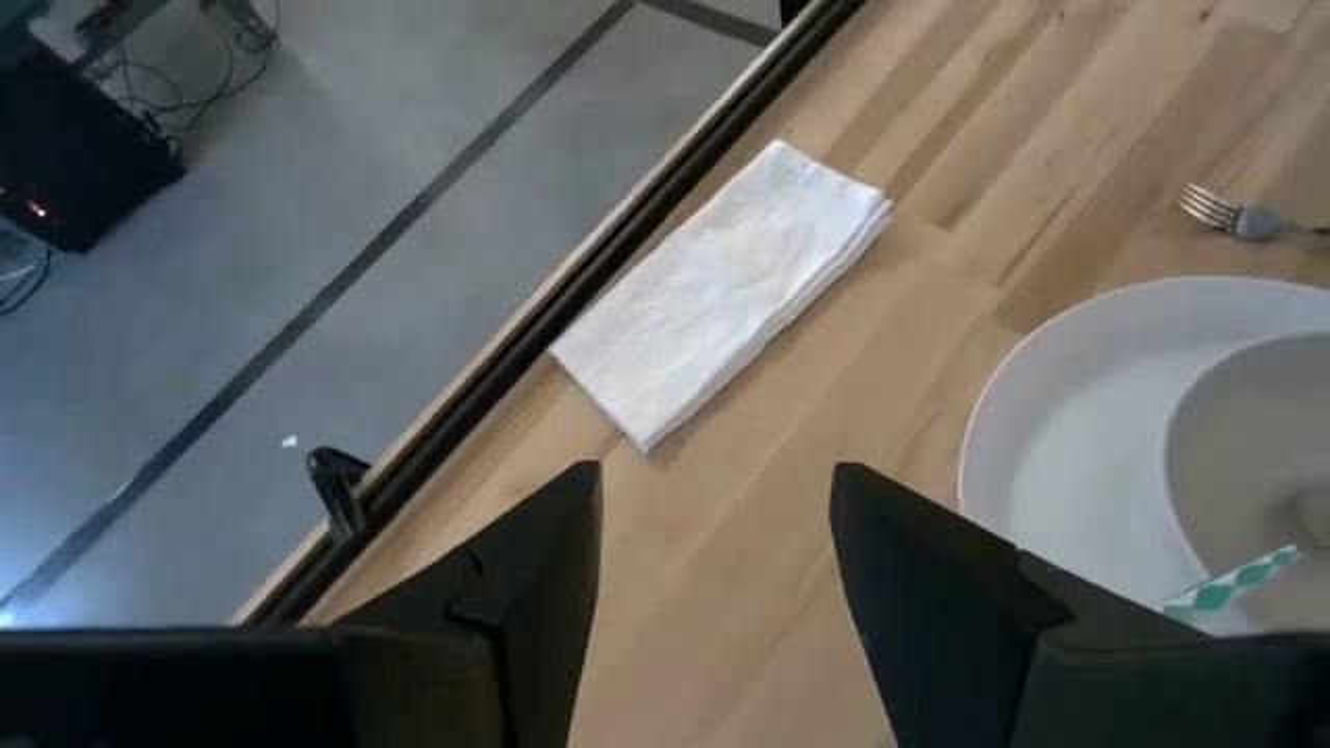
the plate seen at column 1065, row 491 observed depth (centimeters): 36.5
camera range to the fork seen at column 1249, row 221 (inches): 15.8
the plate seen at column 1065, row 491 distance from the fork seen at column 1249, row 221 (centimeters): 20.9
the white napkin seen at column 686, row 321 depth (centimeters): 46.7
